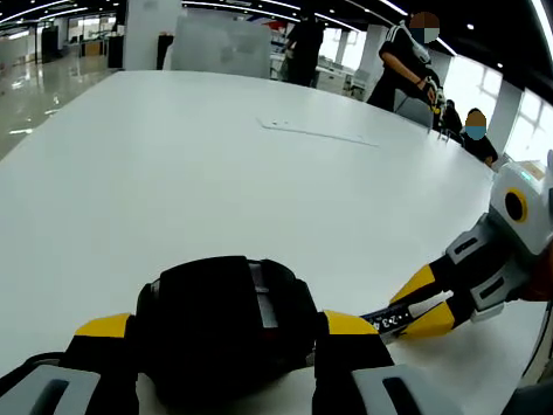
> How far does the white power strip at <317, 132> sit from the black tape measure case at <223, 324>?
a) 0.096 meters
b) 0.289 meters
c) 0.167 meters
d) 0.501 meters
d
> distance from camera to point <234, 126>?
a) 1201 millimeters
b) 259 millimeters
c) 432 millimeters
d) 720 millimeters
c
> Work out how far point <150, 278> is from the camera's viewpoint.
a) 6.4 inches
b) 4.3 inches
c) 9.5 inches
a
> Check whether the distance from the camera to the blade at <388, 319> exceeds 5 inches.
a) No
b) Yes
b
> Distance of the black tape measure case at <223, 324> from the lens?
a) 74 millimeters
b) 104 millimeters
a
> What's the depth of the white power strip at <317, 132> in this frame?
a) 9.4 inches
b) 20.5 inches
b
